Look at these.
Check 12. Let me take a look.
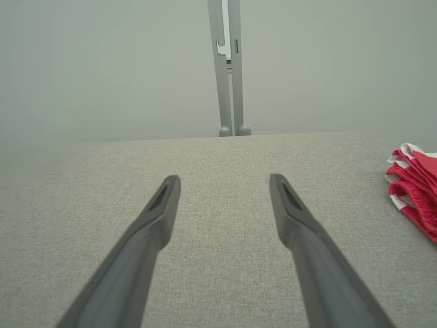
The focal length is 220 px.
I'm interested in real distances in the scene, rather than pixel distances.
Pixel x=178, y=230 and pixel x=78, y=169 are 25.4 centimeters apart.
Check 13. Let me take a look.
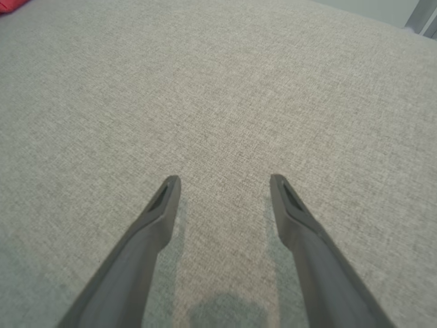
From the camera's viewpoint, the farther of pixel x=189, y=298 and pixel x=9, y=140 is pixel x=9, y=140.
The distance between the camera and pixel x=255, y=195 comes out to 12.2 centimeters.
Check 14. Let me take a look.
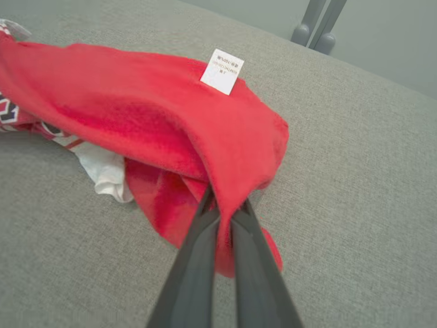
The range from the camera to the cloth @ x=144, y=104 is 11.6 centimeters.
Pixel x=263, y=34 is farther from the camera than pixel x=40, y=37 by 6.6 centimeters.
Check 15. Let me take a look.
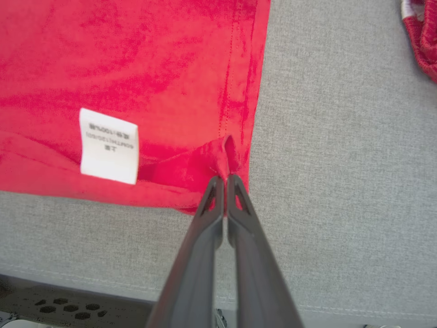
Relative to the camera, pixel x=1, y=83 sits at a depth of 16.2 centimeters.
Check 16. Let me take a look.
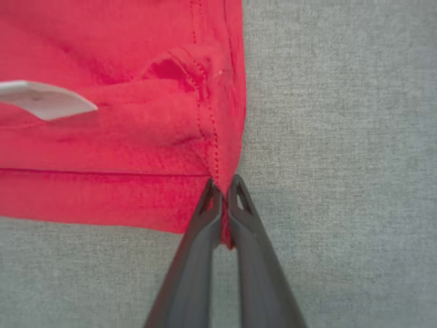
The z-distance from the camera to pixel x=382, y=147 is 11.2 centimeters.
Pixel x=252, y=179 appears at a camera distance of 11.3 centimeters.
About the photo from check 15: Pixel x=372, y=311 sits 17.8 centimeters from the camera.
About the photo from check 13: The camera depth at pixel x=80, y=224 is 12.2 centimeters.
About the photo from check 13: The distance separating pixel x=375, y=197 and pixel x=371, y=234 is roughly 2.1 centimeters.
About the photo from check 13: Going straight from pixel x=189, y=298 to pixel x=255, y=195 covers 5.9 centimeters.
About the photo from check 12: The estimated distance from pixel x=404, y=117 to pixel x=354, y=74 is 22.7 centimeters.
